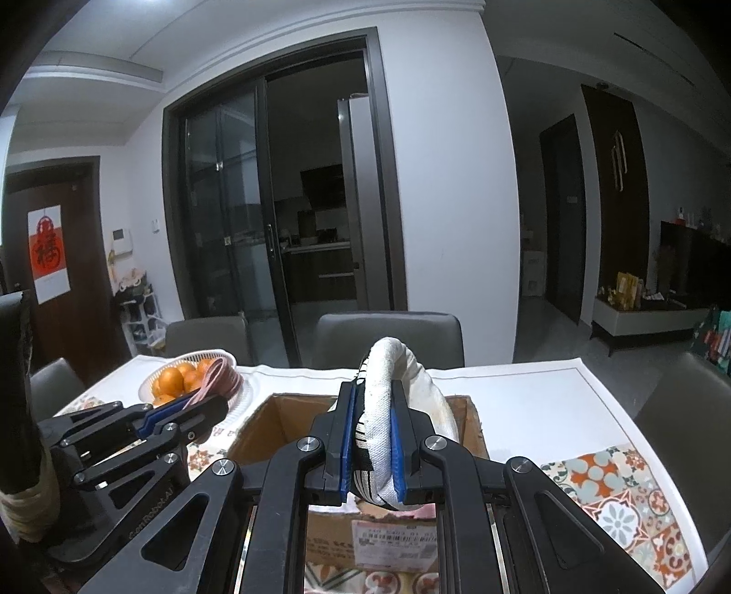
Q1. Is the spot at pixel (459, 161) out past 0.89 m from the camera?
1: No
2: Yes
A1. 2

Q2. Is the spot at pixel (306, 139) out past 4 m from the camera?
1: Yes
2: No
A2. 2

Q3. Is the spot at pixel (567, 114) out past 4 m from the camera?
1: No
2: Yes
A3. 1

